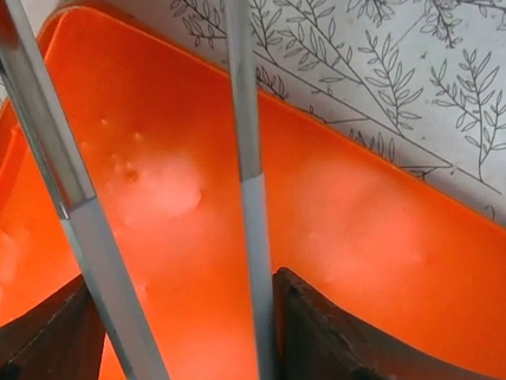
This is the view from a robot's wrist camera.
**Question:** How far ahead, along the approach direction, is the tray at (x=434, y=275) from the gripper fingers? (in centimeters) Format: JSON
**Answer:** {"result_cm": 4.1}

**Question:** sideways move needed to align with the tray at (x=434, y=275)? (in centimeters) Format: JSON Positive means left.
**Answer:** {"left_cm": -10.8}

